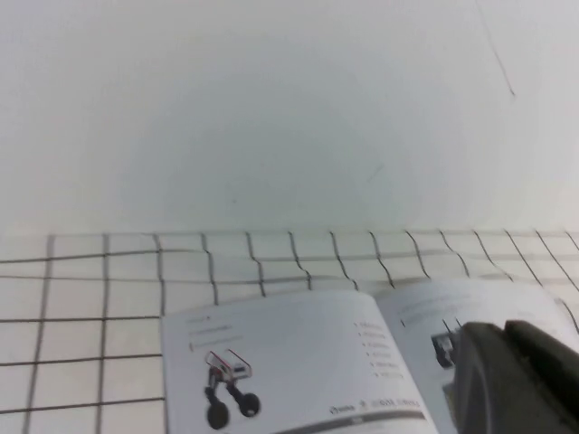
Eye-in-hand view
### Less than 40cm from the camera: is that where the spot at (370, 217) is?
1. No 2. Yes
1

### Next: depth of the spot at (422, 199) minus depth of the spot at (25, 29).
1. 7.6cm 2. 23.0cm 3. 39.8cm 4. 13.2cm
2

### In terms of distance to the camera, which is greater: the spot at (41, 397) or the spot at (502, 69)?
1. the spot at (41, 397) 2. the spot at (502, 69)
2

### Range to the spot at (289, 19)?
1. 44.7cm 2. 75.6cm
1

### Give me the depth of the spot at (218, 81).
1. 84.1cm 2. 149.0cm 3. 47.5cm
3

